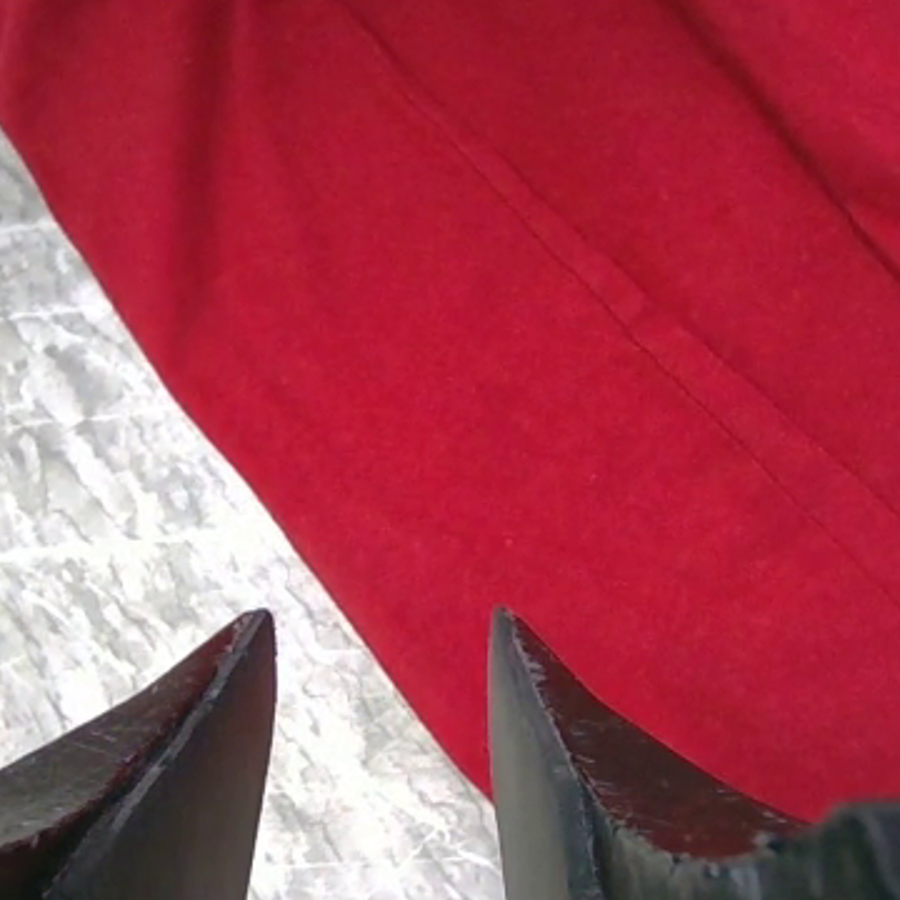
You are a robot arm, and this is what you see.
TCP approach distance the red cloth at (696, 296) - 12.2 cm
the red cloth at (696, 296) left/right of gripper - right
